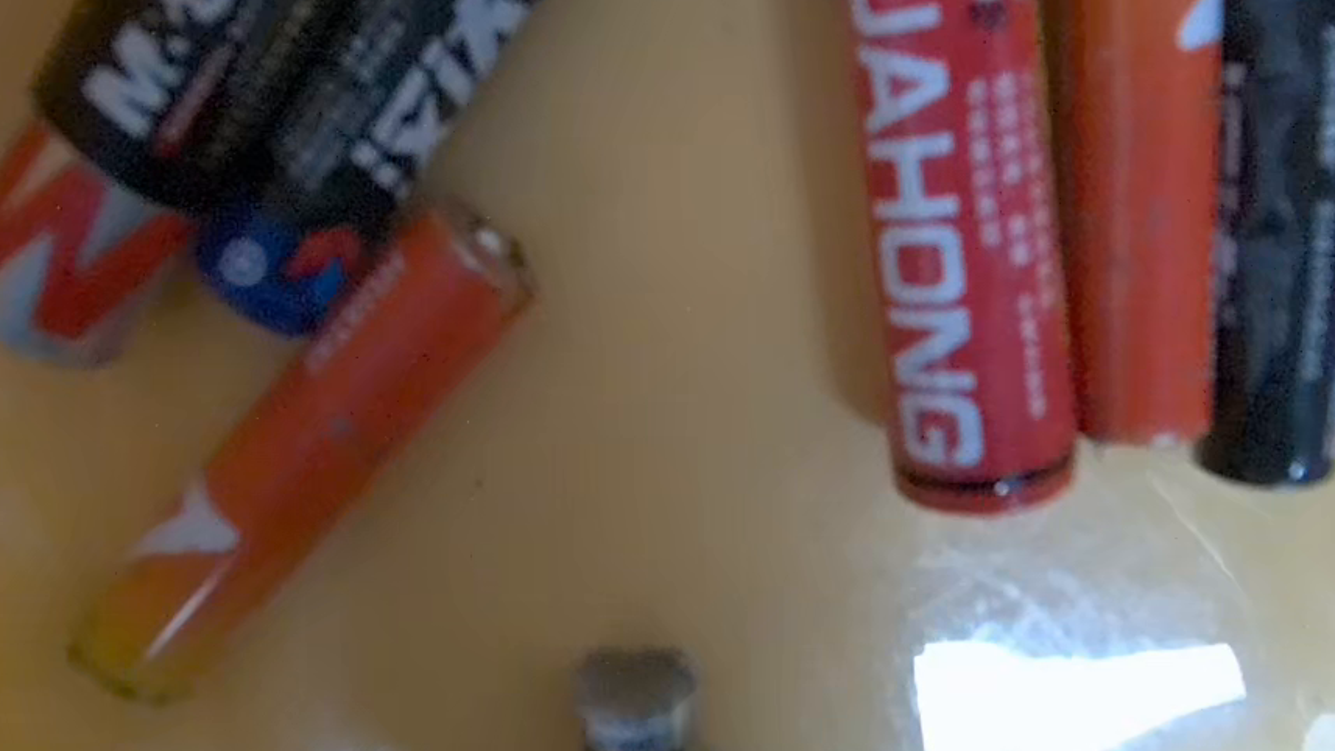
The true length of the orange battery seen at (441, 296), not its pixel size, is 5 centimetres.
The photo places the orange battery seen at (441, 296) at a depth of 7 centimetres.
